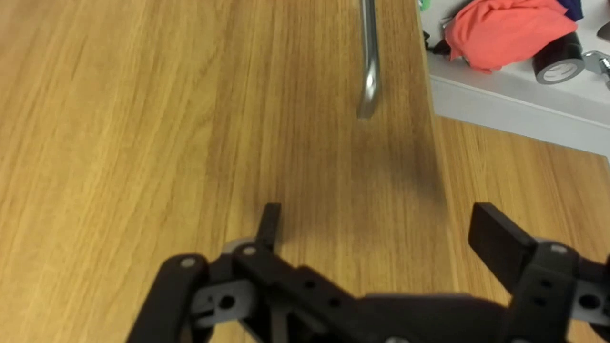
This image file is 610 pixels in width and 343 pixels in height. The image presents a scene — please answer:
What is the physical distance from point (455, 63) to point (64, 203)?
3.600 feet

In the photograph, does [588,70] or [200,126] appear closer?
[200,126]

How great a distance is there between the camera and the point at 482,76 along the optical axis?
1.058 meters

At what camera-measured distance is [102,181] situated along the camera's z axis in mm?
151

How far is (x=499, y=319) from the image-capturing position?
0.086 meters

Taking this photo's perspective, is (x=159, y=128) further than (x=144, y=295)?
Yes

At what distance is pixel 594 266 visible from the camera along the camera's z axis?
0.113 meters

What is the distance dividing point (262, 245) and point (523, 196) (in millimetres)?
432

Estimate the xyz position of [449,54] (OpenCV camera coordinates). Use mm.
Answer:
(413, -341, 1015)

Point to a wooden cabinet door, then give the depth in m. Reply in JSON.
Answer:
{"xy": [190, 143], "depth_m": 0.166}

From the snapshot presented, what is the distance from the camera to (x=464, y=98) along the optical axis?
3.341ft

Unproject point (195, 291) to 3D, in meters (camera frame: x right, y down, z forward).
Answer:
(-0.031, 0.034, 0.099)

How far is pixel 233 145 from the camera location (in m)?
0.170

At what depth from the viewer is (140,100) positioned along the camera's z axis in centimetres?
16.8

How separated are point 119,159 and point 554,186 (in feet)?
1.703

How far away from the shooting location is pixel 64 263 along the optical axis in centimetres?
13.7

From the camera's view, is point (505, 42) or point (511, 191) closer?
point (511, 191)

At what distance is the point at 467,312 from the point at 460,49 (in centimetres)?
98.1
